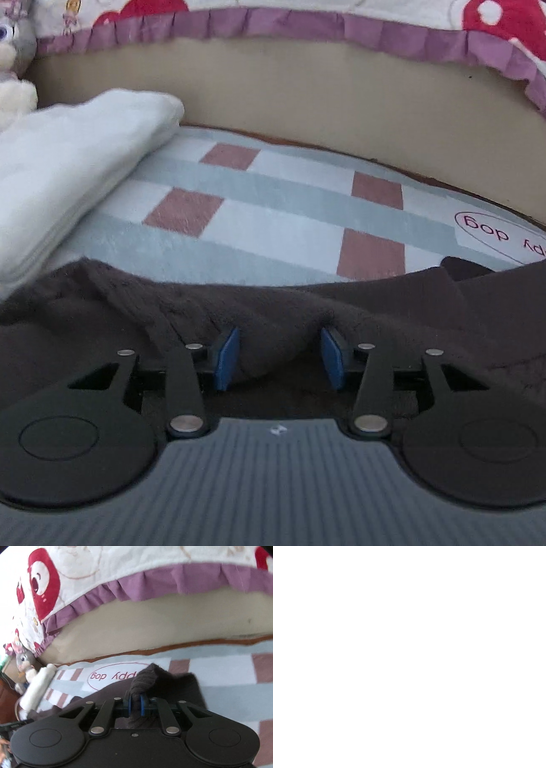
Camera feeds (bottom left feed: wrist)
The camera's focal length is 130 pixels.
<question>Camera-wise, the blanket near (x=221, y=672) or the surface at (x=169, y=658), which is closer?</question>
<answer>the blanket near (x=221, y=672)</answer>
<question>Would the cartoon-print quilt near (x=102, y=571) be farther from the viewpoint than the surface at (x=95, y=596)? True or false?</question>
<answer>false</answer>
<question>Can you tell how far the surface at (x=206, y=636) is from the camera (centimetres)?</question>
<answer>about 25 centimetres</answer>
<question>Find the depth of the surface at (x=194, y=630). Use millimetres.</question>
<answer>about 256 millimetres</answer>
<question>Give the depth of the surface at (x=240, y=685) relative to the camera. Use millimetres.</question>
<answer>about 155 millimetres</answer>
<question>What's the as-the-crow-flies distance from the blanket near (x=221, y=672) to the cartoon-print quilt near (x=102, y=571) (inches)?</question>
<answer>about 11 inches</answer>
